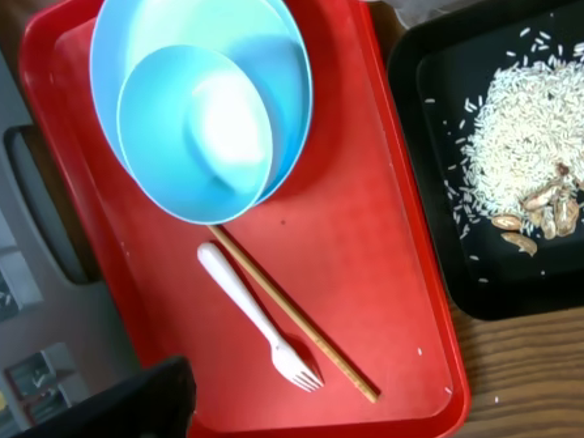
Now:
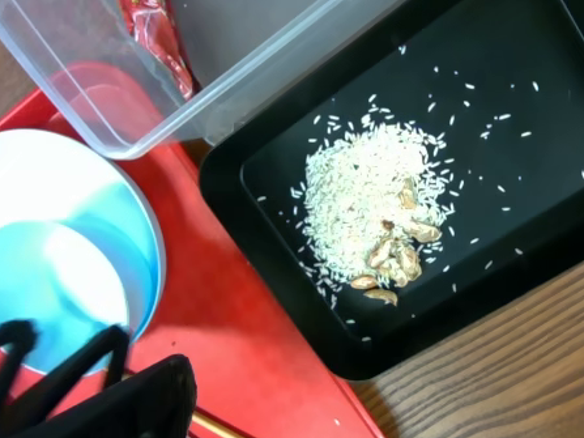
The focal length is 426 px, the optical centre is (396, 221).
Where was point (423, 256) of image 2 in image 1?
[581, 215]
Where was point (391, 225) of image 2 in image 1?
[565, 171]
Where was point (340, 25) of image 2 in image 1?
out of view
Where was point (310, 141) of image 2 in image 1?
[507, 54]
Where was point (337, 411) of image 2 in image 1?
[424, 340]
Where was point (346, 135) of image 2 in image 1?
[551, 59]
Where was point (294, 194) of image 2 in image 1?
[468, 106]
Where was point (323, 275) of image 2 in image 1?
[465, 201]
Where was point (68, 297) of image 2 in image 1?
[197, 142]
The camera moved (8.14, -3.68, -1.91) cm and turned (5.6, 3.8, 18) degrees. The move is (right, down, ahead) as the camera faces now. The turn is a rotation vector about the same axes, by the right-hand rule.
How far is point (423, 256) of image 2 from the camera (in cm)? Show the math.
Match in image 1: (581, 215)
Lens distortion: small
Without the rotation = (581, 215) rotated by (-5.6, -3.8, -18) degrees = (544, 205)
Disparity in x = 544 - 423 = 121 px
Pixels from centre = 544 - 396 = 148 px
Depth = (focal length × move right - pixels from centre × move ahead) / disparity = (426 × 8.14 - 148 × (-1.91)) / 121 = (3467.64 - (-282.68)) / 121 = 3750.32 / 121 = 31.0 cm
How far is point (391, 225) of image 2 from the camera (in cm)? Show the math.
Match in image 1: (565, 171)
Lens distortion: small
Without the rotation = (565, 171) rotated by (-5.6, -3.8, -18) degrees = (515, 169)
Disparity in x = 515 - 391 = 124 px
Pixels from centre = 515 - 396 = 119 px
Depth = (focal length × move right - pixels from centre × move ahead) / disparity = (426 × 8.14 - 119 × (-1.91)) / 124 = (3467.64 - (-227.29)) / 124 = 3694.93 / 124 = 29.8 cm
